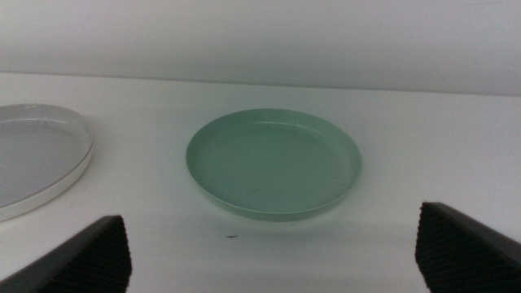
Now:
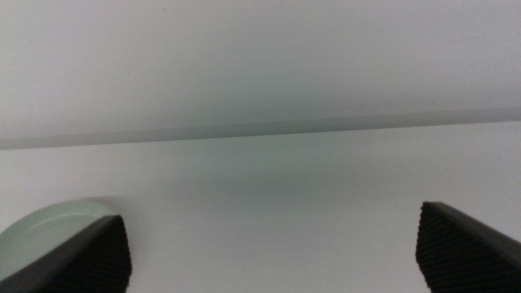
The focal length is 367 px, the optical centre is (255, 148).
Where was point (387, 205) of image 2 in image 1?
[387, 151]
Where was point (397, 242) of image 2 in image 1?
[398, 182]
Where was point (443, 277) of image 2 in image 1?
on the gripper
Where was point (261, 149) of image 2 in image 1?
[253, 95]
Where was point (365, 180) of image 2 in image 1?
[363, 129]
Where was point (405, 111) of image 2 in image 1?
[407, 87]
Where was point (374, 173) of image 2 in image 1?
[374, 125]
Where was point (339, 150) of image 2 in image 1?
[336, 105]
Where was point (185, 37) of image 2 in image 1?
out of view
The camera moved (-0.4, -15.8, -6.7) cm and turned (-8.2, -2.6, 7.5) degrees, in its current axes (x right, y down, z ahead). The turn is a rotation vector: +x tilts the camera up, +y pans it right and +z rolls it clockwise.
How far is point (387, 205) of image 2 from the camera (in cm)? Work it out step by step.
Match in image 1: (387, 151)
Lens distortion: small
Corrected for the turn = (387, 151) rotated by (8.2, 2.6, -7.5) degrees = (404, 79)
Parallax in y = 79 - 205 = -126 px
Pixels from centre = 79 - 148 = -69 px
Depth = (focal length × move down - pixels from centre × move ahead) / parallax = (367 × (-15.8) - (-69) × (-6.7)) / (-126) = (-5798.6 - 462.3) / (-126) = -6260.9 / (-126) = 49.7 cm
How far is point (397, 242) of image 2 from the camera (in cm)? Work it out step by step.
Match in image 1: (398, 182)
Lens distortion: small
Corrected for the turn = (398, 182) rotated by (8.2, 2.6, -7.5) degrees = (417, 109)
Parallax in y = 109 - 242 = -133 px
Pixels from centre = 109 - 148 = -39 px
Depth = (focal length × move down - pixels from centre × move ahead) / parallax = (367 × (-15.8) - (-39) × (-6.7)) / (-133) = (-5798.6 - 261.3) / (-133) = -6059.9 / (-133) = 45.6 cm
